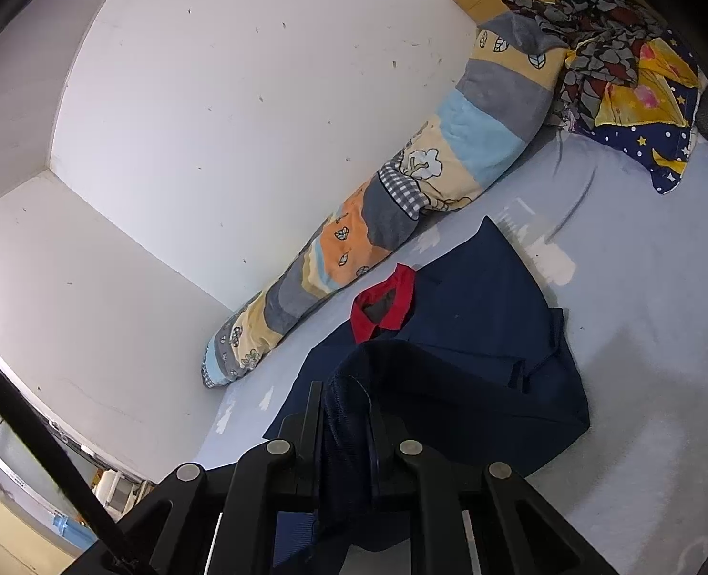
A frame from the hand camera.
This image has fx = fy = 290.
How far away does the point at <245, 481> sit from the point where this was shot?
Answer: about 2.2 inches
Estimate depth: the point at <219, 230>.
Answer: about 50.7 inches
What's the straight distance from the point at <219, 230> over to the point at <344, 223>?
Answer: about 31.7 inches
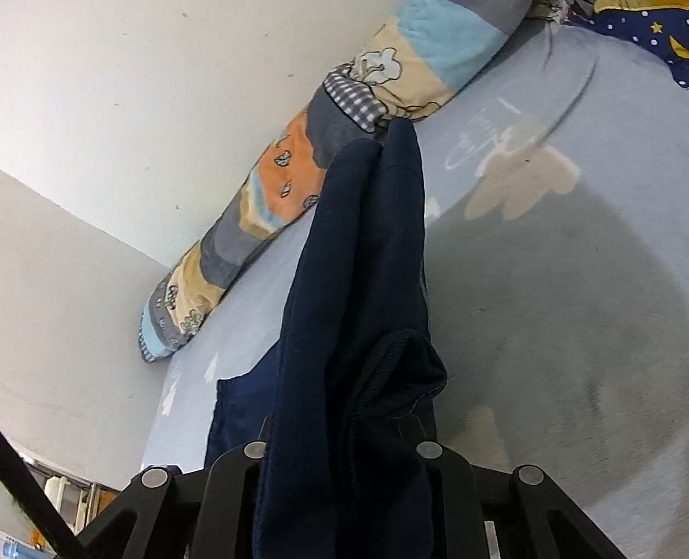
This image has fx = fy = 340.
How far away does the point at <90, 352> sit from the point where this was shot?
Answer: about 40.0 inches
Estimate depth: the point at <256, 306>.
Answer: about 26.5 inches
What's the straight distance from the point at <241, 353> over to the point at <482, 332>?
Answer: about 19.5 inches
